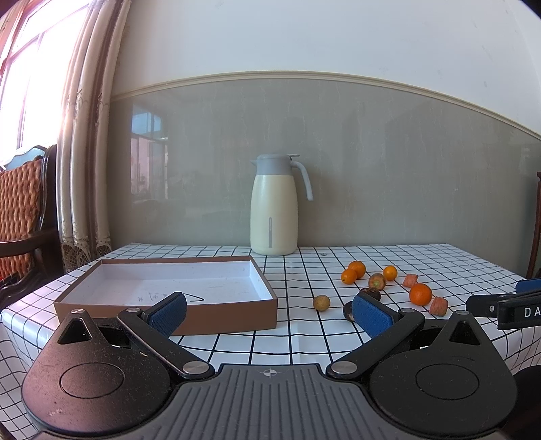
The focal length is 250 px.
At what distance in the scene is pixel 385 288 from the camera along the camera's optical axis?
1.513 ft

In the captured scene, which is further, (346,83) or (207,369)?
(346,83)

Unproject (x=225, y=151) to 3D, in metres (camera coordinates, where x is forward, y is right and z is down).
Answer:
(0.764, -0.142, -0.260)

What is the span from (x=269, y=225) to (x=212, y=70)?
0.58 m

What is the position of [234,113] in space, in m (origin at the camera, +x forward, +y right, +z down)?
(0.741, -0.113, -0.385)

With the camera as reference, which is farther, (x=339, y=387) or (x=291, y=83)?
(x=291, y=83)

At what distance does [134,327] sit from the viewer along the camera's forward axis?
0.257ft

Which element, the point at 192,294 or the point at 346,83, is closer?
the point at 192,294

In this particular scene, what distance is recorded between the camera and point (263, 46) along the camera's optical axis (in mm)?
702

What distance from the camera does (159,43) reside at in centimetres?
70.1

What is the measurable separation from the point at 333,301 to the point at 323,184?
1.469 feet

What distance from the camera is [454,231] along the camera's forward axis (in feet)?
2.56

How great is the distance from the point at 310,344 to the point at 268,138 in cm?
63.2

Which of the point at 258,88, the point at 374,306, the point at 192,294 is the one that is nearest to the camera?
the point at 374,306

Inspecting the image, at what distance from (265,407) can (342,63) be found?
942mm

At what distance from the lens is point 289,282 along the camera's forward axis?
511 mm

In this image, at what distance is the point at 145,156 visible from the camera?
771 millimetres

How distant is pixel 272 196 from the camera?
663mm

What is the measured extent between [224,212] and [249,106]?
35.5cm

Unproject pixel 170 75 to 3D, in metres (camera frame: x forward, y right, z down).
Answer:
(0.727, -0.356, -0.568)

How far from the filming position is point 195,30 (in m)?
0.69

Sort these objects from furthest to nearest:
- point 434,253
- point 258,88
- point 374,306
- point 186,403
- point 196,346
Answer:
point 258,88, point 434,253, point 196,346, point 374,306, point 186,403

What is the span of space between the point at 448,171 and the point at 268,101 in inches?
27.09
